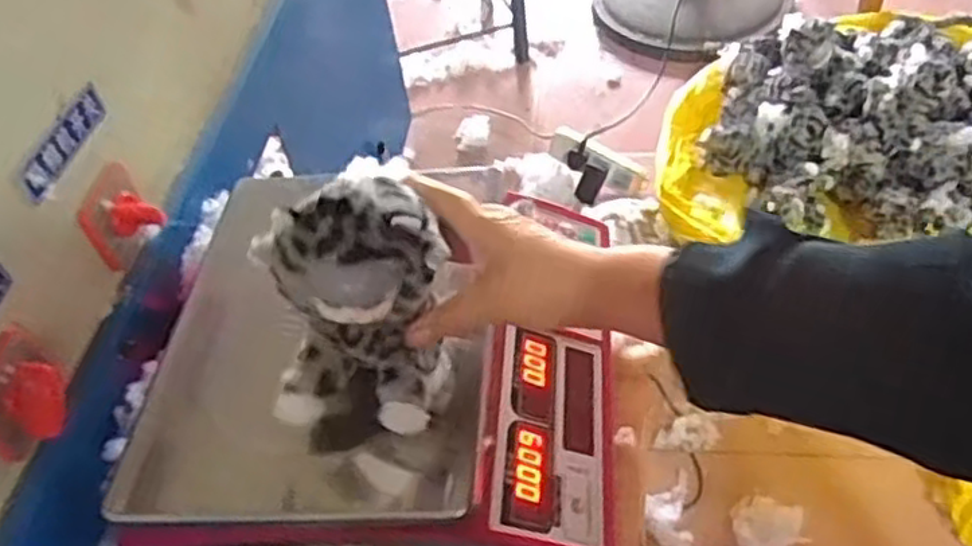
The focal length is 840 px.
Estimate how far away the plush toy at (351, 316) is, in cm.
49.2
